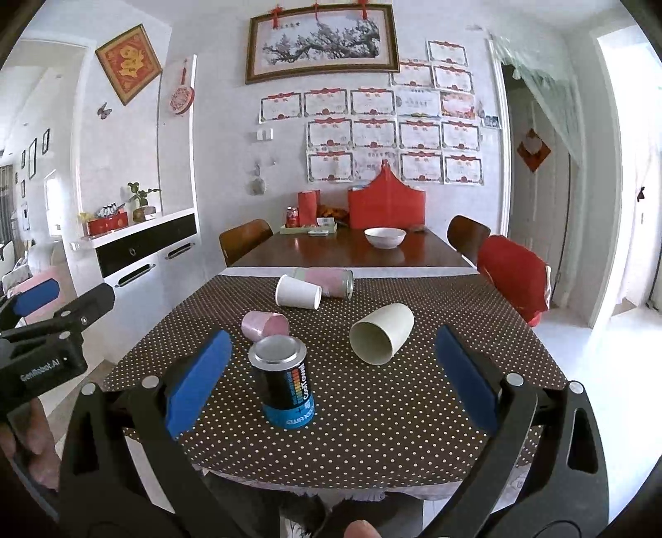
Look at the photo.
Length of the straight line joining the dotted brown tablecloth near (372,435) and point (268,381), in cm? Roughly 14.5 cm.
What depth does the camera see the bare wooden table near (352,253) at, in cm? Its depth is about 94.7 cm.
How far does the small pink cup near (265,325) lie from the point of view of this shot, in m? Maybe 0.400 m.
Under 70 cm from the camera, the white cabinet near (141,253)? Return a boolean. False
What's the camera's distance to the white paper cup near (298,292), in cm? Around 54.3 cm.
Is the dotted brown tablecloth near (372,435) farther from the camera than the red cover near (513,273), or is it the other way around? The red cover is deeper.
